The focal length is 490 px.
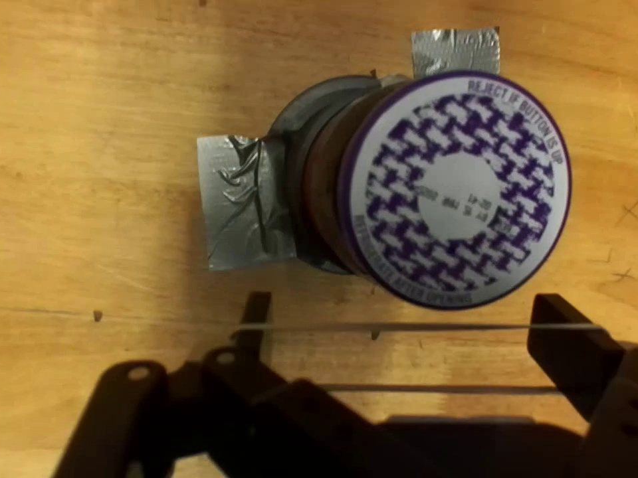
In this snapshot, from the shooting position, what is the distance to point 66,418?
262 mm

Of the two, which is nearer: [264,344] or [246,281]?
[264,344]

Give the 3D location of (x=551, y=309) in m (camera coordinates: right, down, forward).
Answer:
(0.070, 0.021, 0.148)

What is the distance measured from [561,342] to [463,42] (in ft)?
0.59

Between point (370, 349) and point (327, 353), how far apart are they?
25mm

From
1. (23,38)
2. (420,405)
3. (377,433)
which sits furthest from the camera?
(420,405)

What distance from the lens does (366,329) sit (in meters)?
0.28

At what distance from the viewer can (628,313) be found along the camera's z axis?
11.80 inches

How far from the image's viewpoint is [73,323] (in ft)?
0.84

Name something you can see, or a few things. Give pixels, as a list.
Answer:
- rubber band (381, 326)

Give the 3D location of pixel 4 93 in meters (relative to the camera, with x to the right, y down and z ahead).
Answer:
(-0.154, -0.071, 0.236)

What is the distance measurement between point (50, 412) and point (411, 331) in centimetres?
20.5

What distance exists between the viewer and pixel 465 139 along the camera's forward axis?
132mm

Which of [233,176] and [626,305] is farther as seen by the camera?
[626,305]

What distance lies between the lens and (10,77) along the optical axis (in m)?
0.23

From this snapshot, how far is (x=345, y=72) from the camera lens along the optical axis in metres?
0.26

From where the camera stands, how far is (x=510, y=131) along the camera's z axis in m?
0.13
